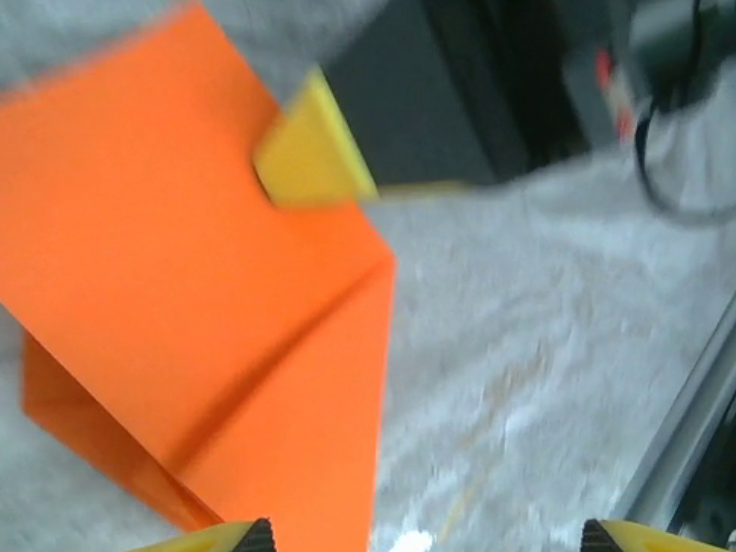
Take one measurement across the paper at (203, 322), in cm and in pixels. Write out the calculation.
Real span ≈ 16.2 cm
Edges: (20, 89), (370, 535)
Apparent span = √((370 − 20)² + (535 − 89)²) = 567 px
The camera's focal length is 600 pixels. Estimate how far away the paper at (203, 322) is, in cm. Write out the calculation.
Distance = focal length × real span / apparent span = 600 × 16.2 / 567 = 17.1 cm
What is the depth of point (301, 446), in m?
0.183
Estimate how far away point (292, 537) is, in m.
0.180
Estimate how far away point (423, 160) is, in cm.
16.2
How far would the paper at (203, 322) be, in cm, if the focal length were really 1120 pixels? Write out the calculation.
Distance = focal length × real span / apparent span = 1120 × 16.2 / 567 = 32.0 cm
